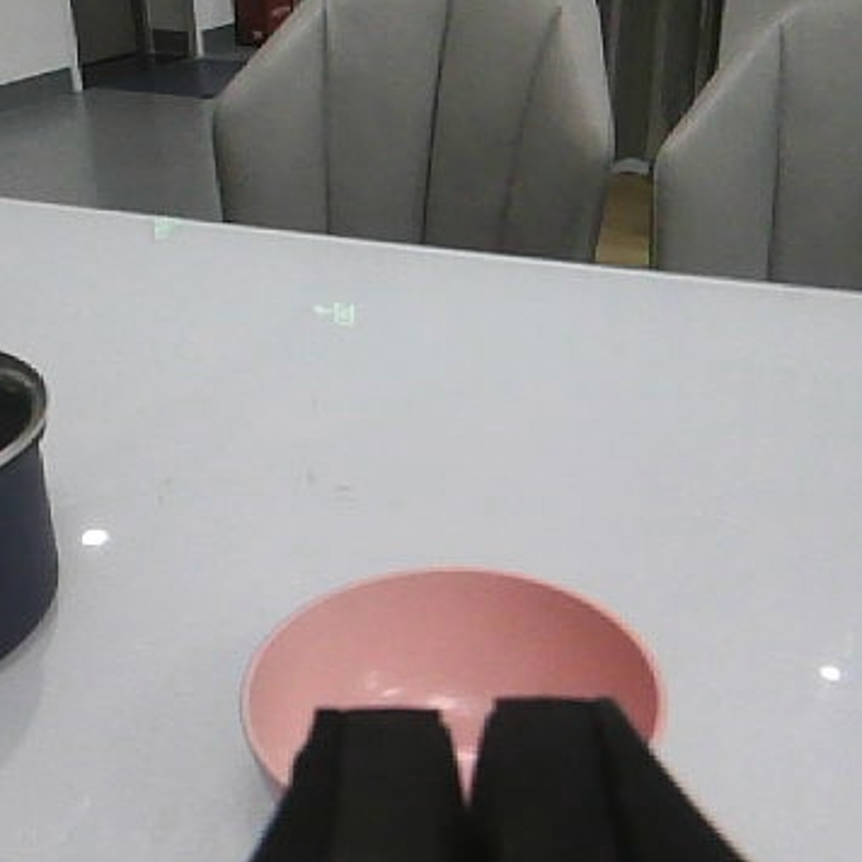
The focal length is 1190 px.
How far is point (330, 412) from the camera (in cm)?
69.7
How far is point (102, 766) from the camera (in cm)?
43.2
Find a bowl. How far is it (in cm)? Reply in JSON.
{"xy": [427, 640], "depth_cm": 44.0}
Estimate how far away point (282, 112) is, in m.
1.393
